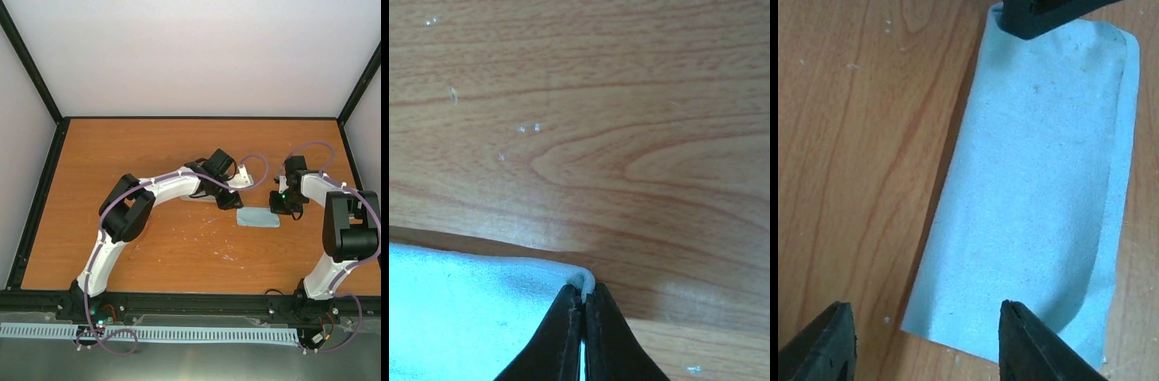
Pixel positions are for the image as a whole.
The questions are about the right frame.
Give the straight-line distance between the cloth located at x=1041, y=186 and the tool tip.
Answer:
0.074 m
